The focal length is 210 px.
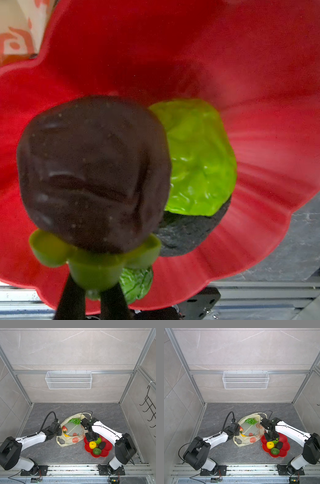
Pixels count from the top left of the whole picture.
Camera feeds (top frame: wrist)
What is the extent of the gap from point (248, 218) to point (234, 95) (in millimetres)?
109

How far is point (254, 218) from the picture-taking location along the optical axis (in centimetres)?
21.9

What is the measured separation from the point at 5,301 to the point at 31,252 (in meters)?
0.142

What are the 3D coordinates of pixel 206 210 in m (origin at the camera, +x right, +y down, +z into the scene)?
(0.023, 0.026, 0.130)

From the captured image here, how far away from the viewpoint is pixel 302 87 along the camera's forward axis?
0.152 m

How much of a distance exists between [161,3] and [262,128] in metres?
0.121

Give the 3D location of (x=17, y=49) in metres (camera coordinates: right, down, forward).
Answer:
(-0.055, -0.041, 0.069)

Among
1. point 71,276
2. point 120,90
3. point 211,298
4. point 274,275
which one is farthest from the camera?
point 274,275

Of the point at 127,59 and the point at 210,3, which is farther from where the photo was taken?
the point at 127,59

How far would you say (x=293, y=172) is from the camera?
19.5 centimetres

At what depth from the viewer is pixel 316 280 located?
0.444 m

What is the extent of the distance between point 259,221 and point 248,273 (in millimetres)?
177

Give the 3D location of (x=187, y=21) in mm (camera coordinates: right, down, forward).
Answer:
(13, -65, 111)

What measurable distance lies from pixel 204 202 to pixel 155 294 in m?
0.146

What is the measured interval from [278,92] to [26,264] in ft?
0.694

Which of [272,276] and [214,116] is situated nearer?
[214,116]

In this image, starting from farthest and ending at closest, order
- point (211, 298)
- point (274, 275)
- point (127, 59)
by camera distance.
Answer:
point (274, 275)
point (211, 298)
point (127, 59)

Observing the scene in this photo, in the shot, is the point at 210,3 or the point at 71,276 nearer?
the point at 71,276

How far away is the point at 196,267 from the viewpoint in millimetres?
226

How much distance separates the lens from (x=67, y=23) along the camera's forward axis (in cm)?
7.8

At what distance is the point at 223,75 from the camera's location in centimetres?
15.7

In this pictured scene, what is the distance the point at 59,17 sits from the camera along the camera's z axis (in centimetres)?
7.2

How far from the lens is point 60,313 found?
0.191 feet
